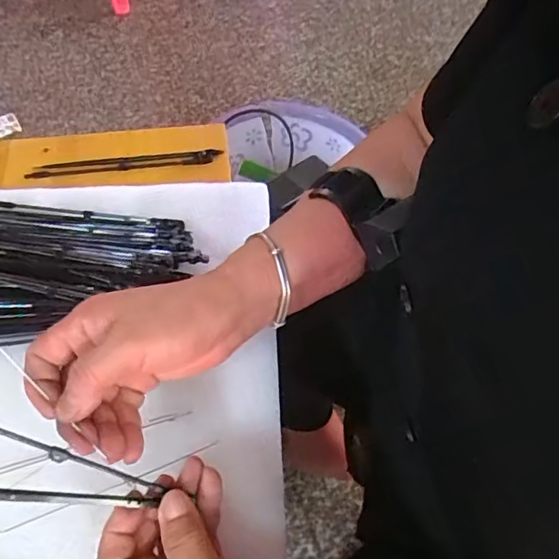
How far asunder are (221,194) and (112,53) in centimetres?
113.3

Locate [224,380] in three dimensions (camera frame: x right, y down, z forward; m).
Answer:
(-0.040, 0.073, 0.375)

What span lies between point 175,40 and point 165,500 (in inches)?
54.31

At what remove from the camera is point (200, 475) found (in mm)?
309

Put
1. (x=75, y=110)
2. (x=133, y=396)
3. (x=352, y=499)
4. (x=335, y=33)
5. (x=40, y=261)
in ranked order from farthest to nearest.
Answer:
1. (x=335, y=33)
2. (x=75, y=110)
3. (x=352, y=499)
4. (x=40, y=261)
5. (x=133, y=396)

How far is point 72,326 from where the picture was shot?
302mm

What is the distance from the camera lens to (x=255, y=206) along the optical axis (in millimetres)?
469

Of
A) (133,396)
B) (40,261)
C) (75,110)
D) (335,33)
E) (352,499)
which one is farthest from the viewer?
(335,33)

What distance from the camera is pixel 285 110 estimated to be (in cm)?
81.7

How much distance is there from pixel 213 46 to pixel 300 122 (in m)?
0.710

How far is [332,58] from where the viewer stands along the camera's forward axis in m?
1.367

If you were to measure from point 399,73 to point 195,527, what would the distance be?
1.287 m

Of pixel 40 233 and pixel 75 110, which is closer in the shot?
pixel 40 233

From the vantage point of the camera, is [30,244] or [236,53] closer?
[30,244]

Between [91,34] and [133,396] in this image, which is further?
[91,34]

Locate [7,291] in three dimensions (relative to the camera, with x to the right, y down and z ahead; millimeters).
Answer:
(-208, 9, 398)

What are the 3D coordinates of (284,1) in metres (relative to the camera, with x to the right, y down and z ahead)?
(0.015, -0.803, 1.506)

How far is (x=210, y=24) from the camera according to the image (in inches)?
56.97

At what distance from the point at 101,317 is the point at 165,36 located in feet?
4.371

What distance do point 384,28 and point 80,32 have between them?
33.09 inches

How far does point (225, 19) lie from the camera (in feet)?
4.783

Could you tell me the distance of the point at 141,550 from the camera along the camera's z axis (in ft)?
0.965

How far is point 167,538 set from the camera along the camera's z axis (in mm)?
279
